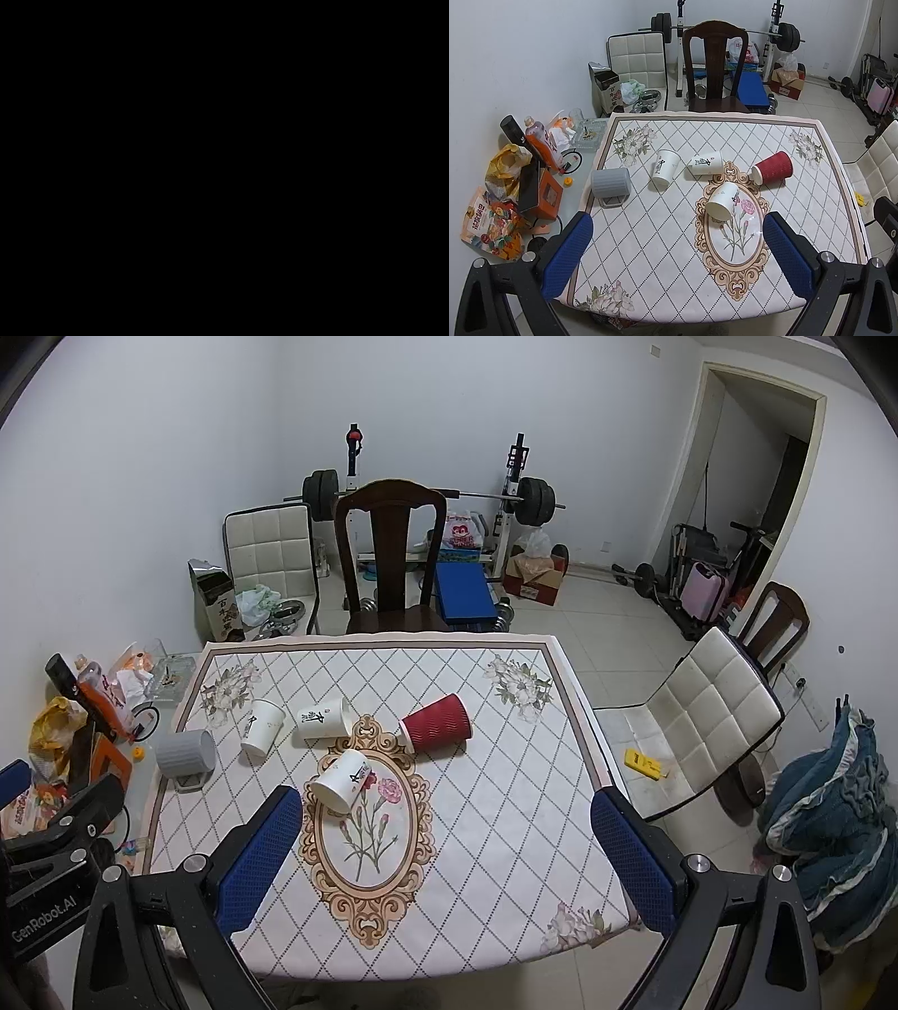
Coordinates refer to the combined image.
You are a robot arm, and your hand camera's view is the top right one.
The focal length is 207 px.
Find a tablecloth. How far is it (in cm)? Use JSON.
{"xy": [661, 227], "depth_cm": 52.7}
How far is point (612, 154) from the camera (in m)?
0.69
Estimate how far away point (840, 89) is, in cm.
228.8
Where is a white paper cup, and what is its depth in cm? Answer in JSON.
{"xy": [722, 201], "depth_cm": 49.3}
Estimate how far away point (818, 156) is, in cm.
65.4
